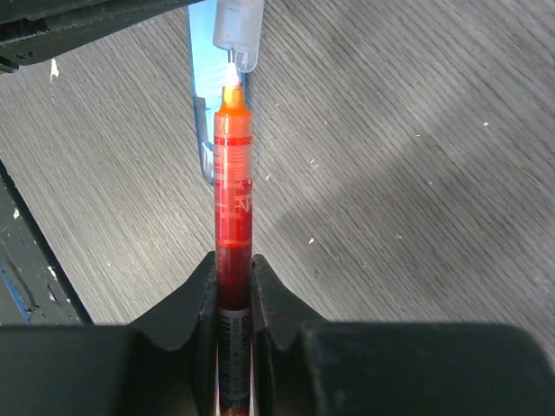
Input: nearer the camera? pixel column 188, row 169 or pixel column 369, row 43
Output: pixel column 369, row 43
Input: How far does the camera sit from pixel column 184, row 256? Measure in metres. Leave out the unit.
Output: 0.207
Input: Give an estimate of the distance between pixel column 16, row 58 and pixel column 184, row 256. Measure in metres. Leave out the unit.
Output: 0.125
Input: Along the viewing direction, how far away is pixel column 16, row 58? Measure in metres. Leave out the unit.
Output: 0.106
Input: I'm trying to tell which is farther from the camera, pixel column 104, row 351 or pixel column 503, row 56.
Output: pixel column 503, row 56
